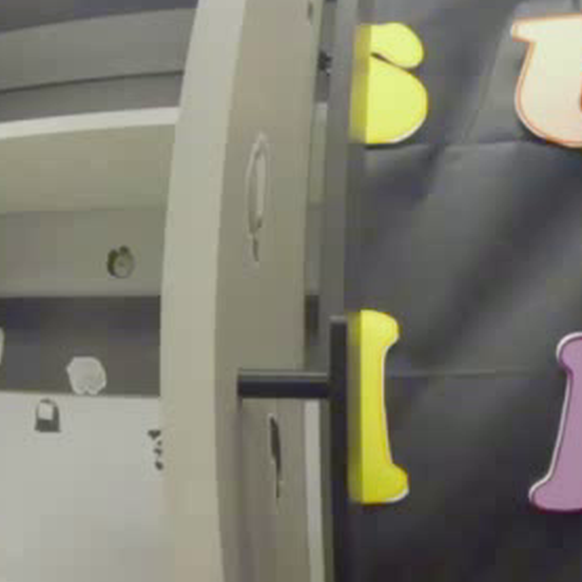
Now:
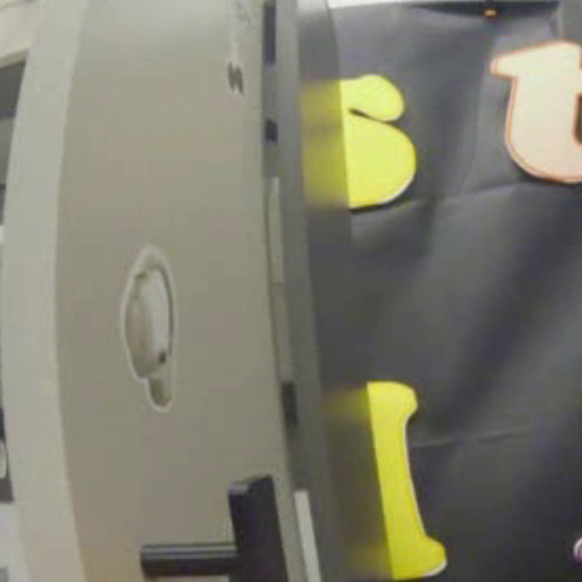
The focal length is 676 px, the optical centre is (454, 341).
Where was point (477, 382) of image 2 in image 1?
[458, 322]
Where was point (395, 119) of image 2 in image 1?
[413, 66]
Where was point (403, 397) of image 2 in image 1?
[387, 327]
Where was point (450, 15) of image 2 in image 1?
out of view
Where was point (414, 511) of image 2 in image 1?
[384, 437]
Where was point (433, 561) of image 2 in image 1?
[396, 488]
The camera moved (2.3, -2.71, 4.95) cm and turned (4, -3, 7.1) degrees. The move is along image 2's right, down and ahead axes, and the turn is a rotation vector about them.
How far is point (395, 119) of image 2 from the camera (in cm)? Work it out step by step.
Match in image 1: (413, 66)
Lens distortion: too large to triangulate
Depth ≈ 98.8 cm
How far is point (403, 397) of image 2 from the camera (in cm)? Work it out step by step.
Match in image 1: (387, 327)
Lens distortion: too large to triangulate
Depth ≈ 87.9 cm
